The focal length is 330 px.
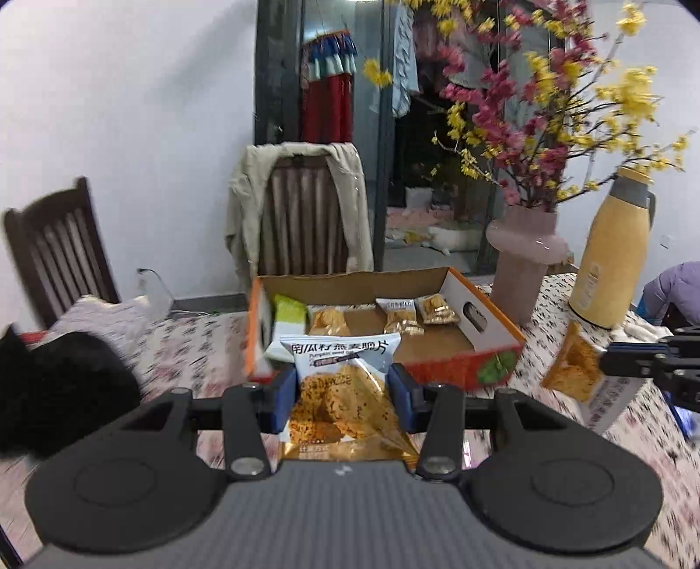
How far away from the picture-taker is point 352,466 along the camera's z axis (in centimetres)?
6.0

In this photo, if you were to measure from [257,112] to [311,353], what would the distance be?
5.503 feet

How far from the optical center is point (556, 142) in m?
0.380

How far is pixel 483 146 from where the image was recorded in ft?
1.346

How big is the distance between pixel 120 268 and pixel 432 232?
2.467 metres

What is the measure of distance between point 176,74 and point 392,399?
171.0cm

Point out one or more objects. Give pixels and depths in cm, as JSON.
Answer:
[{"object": "pumpkin oat crisp packet", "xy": [346, 385], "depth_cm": 13.7}, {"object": "orange snack box", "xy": [455, 368], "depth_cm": 33.4}]

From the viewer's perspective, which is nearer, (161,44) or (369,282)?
(369,282)

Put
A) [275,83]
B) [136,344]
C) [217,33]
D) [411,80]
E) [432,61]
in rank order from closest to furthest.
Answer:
1. [136,344]
2. [217,33]
3. [275,83]
4. [411,80]
5. [432,61]

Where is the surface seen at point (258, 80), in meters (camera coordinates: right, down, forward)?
(-0.445, -1.083, 1.399)

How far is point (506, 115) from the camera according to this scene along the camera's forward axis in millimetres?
358

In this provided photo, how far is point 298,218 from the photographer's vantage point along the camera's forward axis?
1.202m

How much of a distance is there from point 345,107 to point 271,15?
85.3 cm

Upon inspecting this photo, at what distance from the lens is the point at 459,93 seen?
0.335 m

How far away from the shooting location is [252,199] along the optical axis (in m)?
1.105

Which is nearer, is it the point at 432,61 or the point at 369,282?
the point at 369,282

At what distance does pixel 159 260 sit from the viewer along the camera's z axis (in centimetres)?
149.6

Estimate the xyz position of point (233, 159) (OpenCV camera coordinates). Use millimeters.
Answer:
(-561, -660, 1487)
